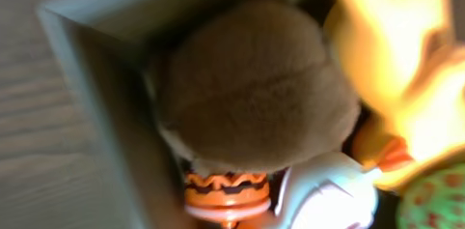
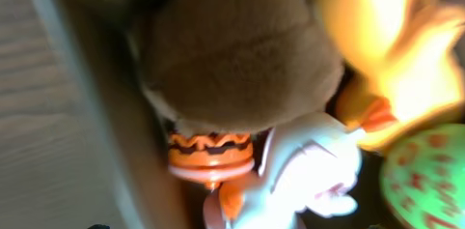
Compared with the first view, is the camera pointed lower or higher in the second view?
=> lower
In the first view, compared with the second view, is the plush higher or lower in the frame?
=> lower
